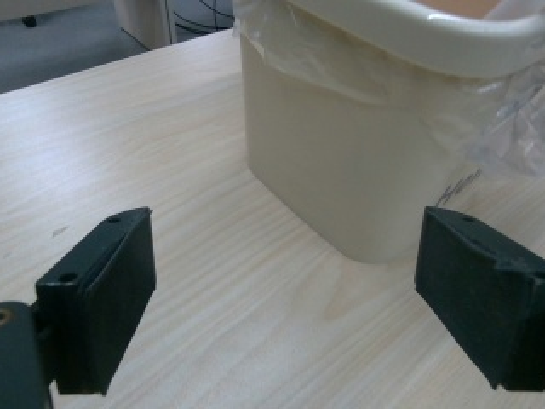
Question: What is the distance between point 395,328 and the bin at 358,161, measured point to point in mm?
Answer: 97 mm

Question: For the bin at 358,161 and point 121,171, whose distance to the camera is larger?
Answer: point 121,171

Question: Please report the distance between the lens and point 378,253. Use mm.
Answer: 227 mm

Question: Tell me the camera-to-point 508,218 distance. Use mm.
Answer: 274 mm

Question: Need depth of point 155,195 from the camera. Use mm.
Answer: 266 mm

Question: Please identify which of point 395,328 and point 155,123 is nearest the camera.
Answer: point 395,328

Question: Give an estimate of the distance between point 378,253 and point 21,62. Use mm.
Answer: 2039 mm

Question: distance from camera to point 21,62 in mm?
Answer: 1682 mm

